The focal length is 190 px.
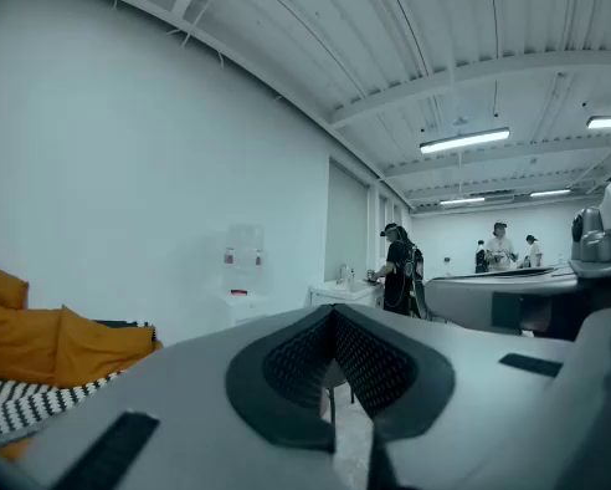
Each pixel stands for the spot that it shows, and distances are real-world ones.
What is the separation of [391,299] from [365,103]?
2179 millimetres

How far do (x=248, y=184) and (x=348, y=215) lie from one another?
1655 mm

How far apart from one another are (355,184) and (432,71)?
199.2 centimetres

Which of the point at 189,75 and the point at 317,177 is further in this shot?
the point at 317,177

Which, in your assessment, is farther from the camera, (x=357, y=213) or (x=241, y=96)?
(x=357, y=213)

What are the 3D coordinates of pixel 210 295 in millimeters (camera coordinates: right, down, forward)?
(-668, 365, 1279)

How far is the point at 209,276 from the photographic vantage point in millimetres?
1273

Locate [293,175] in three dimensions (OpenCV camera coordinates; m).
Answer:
(-0.130, -0.701, 1.834)

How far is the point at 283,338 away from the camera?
0.262ft

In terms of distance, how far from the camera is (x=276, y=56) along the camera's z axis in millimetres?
1172

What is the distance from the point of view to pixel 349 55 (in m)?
1.107

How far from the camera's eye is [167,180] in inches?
40.72

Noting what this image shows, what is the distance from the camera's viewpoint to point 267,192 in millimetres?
1617

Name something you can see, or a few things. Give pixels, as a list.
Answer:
- sofa (16, 342)
- striped blanket (3, 406)

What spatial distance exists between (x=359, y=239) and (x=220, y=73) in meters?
2.803

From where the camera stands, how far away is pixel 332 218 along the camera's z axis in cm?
241.0

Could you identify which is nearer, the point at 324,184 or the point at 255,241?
the point at 255,241

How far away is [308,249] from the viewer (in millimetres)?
2031
